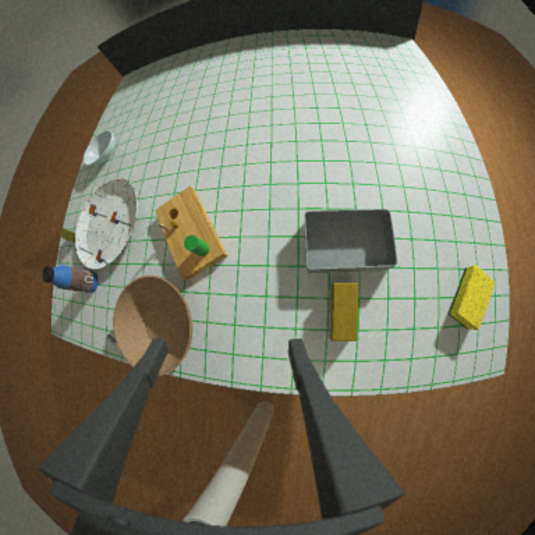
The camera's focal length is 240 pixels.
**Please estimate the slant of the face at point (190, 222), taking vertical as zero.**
90 degrees

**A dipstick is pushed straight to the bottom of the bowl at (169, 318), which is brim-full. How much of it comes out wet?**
4.8 cm

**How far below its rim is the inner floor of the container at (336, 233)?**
3.5 cm

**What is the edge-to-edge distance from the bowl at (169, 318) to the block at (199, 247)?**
2.2 cm

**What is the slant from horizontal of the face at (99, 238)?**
0 degrees

